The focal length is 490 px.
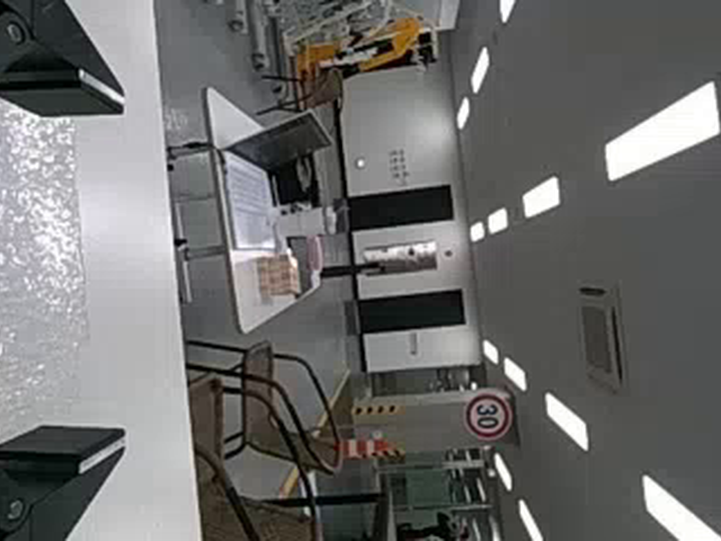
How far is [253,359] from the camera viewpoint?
6.714 feet

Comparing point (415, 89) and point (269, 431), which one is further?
point (415, 89)

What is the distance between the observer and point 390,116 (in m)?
9.192

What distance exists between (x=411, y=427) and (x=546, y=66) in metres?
5.476

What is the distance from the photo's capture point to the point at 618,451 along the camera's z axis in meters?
4.020

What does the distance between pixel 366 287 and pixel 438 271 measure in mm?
1459

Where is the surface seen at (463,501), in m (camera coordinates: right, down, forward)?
(2.075, 4.695, 9.955)

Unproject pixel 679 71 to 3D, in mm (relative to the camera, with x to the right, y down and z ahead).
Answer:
(1732, -1085, 2670)

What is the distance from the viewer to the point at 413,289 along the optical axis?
9767mm

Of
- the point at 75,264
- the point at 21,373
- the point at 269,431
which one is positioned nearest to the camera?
the point at 21,373

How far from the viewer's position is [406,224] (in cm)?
957.3

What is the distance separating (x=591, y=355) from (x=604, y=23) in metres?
2.626

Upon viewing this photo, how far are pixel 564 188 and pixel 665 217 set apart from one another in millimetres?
1679

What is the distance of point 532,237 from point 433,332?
4443 mm

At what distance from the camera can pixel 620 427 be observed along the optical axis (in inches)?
154.88

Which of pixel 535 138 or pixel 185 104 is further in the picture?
pixel 535 138

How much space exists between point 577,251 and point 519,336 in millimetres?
2668

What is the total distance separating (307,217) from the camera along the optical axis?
5.339 feet

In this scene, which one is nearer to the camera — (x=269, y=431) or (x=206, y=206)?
(x=269, y=431)

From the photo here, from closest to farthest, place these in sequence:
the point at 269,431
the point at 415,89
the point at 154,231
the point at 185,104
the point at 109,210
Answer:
1. the point at 109,210
2. the point at 154,231
3. the point at 269,431
4. the point at 185,104
5. the point at 415,89

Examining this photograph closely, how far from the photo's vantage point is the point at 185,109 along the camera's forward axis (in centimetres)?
278.9

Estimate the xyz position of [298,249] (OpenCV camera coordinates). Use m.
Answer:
(-0.220, -0.076, 1.733)

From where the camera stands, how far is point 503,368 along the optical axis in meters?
8.128
